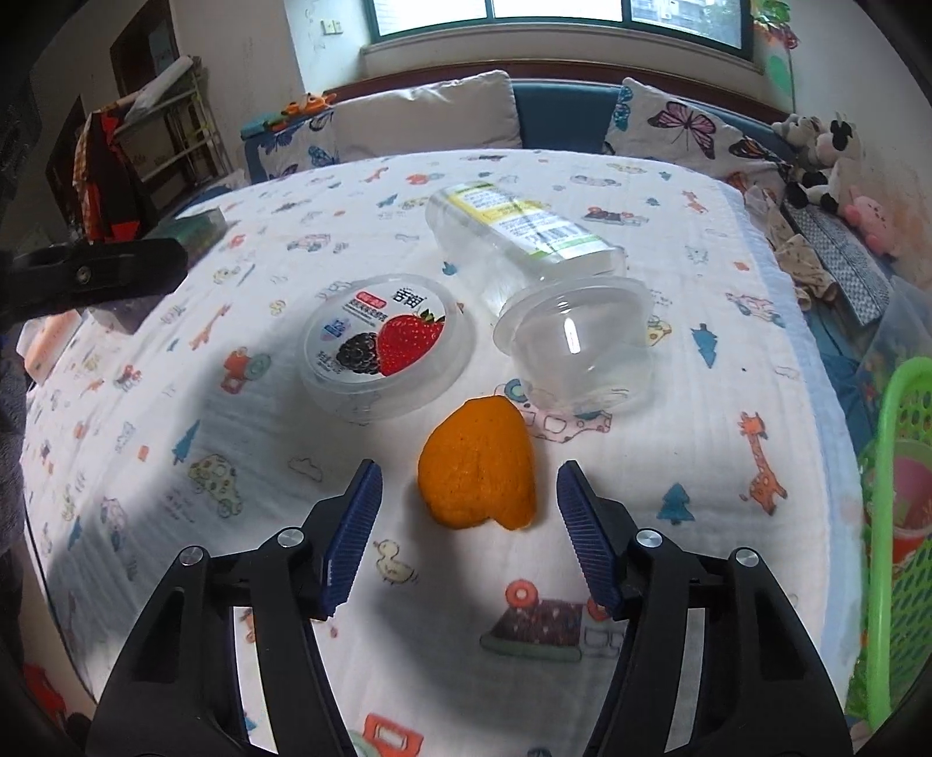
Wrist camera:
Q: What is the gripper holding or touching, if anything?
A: Nothing, its fingers are open
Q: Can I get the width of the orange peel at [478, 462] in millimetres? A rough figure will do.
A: Looks like 43 mm.
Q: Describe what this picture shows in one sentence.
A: A black two-fingered gripper is open around a piece of orange peel on a white patterned cloth, with clear plastic containers and a round lid showing berries behind it.
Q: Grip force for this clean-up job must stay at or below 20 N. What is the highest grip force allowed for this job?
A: 20 N
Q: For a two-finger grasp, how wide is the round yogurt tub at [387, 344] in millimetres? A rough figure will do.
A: My estimate is 85 mm.
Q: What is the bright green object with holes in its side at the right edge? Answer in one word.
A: Basket
